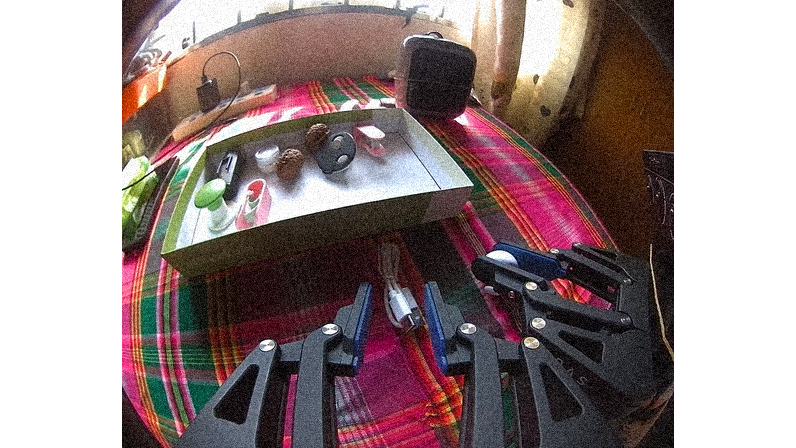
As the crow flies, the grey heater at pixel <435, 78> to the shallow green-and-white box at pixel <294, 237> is 272 mm.
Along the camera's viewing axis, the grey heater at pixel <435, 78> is 235 mm out.
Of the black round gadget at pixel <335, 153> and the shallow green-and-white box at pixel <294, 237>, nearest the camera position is the shallow green-and-white box.
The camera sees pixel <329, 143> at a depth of 184 mm.
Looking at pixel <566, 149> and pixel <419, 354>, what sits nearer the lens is pixel <419, 354>.
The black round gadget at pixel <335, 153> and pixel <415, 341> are 167 mm apart.
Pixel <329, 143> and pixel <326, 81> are 360 mm apart.
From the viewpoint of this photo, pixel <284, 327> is 107 mm away.
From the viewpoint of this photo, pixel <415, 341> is 115 mm away.
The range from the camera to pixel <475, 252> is 160 mm.
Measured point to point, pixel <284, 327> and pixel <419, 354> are 83 mm apart.
